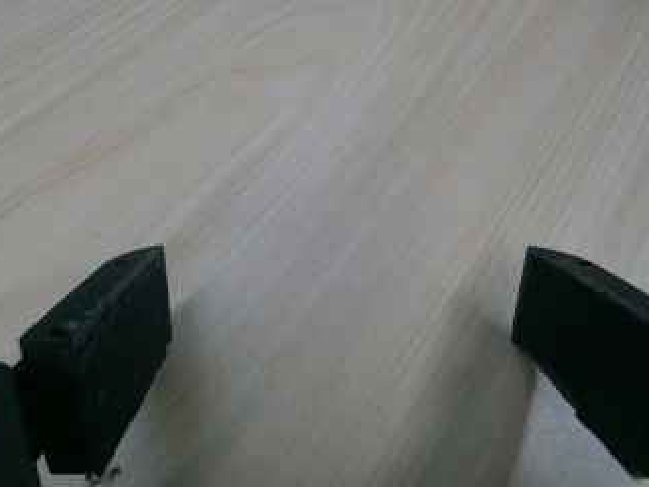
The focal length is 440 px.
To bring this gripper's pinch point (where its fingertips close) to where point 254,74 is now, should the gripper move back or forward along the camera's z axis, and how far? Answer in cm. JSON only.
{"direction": "forward", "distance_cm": 2.9}

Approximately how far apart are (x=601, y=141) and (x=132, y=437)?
0.150 metres

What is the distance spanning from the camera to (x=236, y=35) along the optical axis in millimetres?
151

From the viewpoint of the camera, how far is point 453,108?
13.9cm

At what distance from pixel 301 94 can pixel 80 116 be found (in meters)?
0.069

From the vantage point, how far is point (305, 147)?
12.9cm

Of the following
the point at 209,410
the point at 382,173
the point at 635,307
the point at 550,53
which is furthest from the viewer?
the point at 550,53

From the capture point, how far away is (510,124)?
0.137 m

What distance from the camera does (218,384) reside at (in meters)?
0.097

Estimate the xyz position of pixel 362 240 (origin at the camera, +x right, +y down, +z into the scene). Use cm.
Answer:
(1.0, -0.1, 11.6)

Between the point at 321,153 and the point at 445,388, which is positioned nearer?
the point at 445,388

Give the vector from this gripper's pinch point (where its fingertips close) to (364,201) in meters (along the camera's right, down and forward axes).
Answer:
(0.006, -0.019, 0.007)

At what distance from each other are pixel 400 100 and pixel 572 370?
0.093 meters

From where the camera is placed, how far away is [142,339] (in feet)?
0.248

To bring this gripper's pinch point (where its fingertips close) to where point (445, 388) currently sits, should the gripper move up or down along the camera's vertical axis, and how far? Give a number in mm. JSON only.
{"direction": "down", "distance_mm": 25}

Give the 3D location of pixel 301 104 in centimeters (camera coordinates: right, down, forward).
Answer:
(-0.7, -4.3, 13.7)

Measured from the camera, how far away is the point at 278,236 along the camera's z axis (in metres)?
0.115

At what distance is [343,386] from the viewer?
9.8cm

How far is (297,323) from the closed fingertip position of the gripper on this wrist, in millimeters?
18

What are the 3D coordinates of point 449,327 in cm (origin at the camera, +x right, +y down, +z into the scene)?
(2.9, 2.0, 10.6)

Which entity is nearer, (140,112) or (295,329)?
(295,329)

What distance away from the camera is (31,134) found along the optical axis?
0.127 m

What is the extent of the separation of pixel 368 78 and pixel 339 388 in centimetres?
9.8

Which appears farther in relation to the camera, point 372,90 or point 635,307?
point 372,90

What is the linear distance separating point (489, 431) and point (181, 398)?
6.7 cm

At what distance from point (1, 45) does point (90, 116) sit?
51 millimetres

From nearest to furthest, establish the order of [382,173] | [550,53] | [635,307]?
[635,307] → [382,173] → [550,53]
